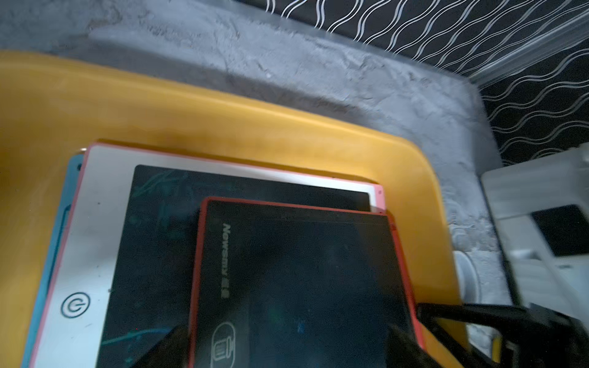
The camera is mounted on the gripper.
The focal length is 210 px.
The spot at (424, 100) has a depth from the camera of 41cm.
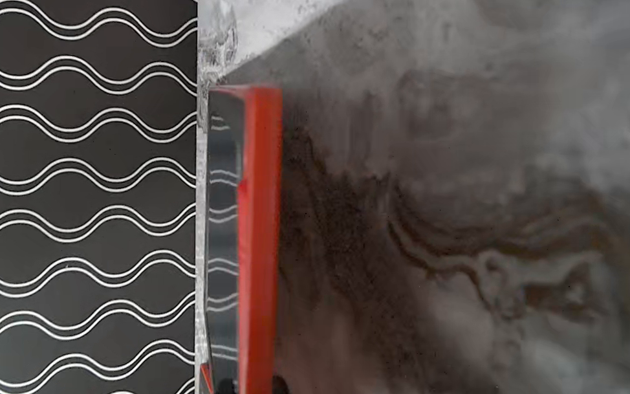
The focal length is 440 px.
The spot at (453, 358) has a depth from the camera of 10cm.
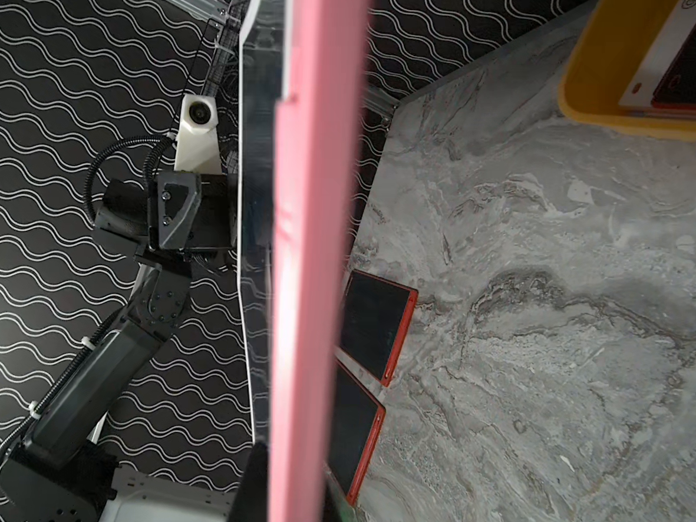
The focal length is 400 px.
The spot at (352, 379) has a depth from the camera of 73cm.
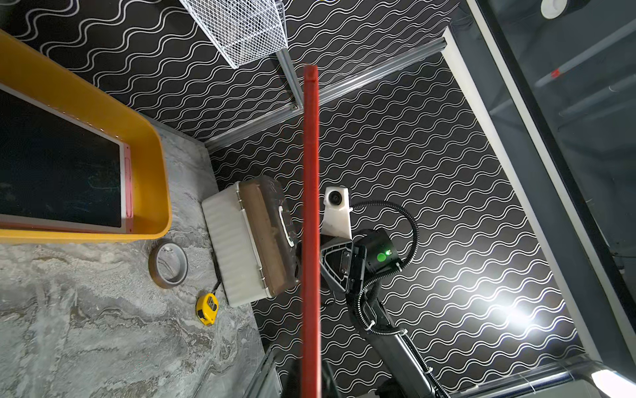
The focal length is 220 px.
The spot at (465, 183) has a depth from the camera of 72cm.
